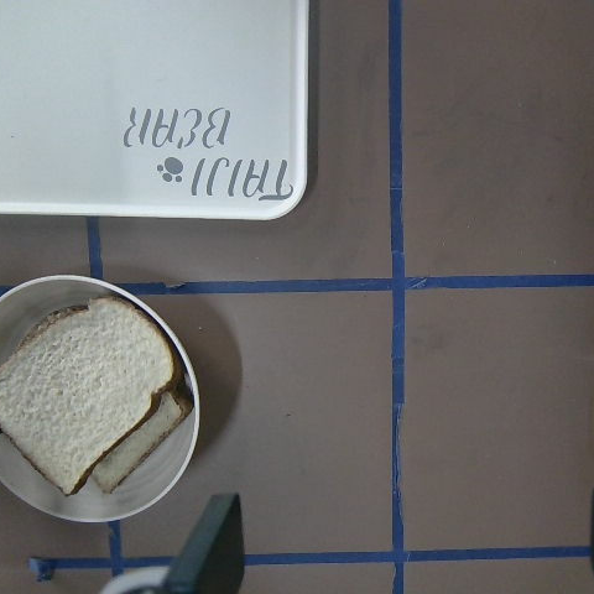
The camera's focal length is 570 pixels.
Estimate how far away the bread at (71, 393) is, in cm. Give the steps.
Actual span ≈ 13.6 cm
Edge pixels: (18, 448), (146, 316)
Apparent span = √((146 - 18)² + (448 - 316)²) = 184 px
Depth = focal length · actual span / apparent span = 570 · 13.6 / 184 = 42.1 cm
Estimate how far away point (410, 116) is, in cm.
45.3
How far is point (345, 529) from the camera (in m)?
0.49
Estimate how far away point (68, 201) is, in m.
0.46
